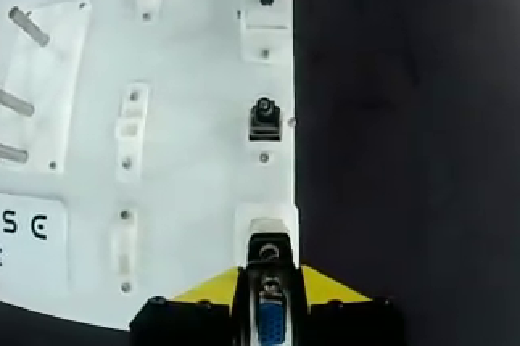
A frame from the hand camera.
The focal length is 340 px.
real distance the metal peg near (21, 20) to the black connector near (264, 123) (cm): 16.2
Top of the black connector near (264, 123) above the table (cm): 3.1
